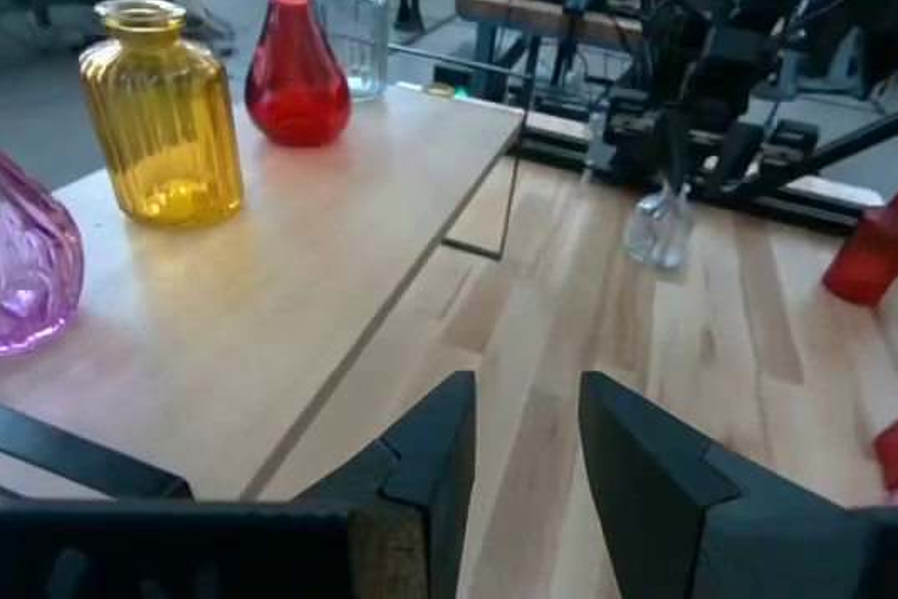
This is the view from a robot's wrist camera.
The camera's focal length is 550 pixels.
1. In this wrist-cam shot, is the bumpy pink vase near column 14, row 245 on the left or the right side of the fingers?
For the bumpy pink vase near column 14, row 245, it's left.
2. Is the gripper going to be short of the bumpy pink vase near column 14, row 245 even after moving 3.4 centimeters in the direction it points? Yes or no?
yes
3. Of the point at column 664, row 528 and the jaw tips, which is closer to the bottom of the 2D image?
The point at column 664, row 528 is closer to the bottom edge than the jaw tips.
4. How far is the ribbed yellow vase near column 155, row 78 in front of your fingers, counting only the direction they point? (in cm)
Roughly 15.1 centimeters ahead of the tips.
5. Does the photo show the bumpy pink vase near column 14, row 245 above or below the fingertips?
The bumpy pink vase near column 14, row 245 appears above the fingertips in the photo.
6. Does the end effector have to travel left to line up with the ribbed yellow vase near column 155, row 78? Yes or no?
yes
